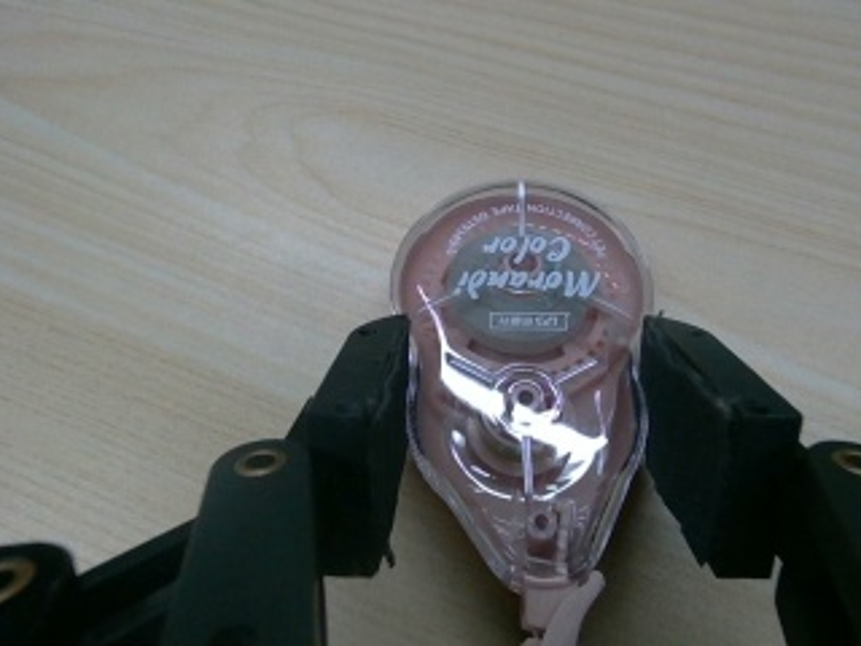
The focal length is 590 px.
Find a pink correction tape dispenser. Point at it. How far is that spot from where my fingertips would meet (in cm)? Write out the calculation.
Where the fingertips would meet: at (521, 356), depth ~ 11.2 cm
Pink correction tape dispenser: at (520, 283), depth ~ 9.4 cm
Ahead = object depth - fingertip depth = 9.4 - 11.2 = -1.8 cm
Right of the fingertips ~ -0.2 cm
Down from the fingertips ~ -1.3 cm
Straight-line distance = sqrt(ahead**2 + right**2 + down**2) = sqrt((-1.8)**2 + (-0.2)**2 + (-1.3)**2) = 2.2 cm
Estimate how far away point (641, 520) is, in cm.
10.7
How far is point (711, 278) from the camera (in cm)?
13.4
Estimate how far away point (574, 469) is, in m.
0.085
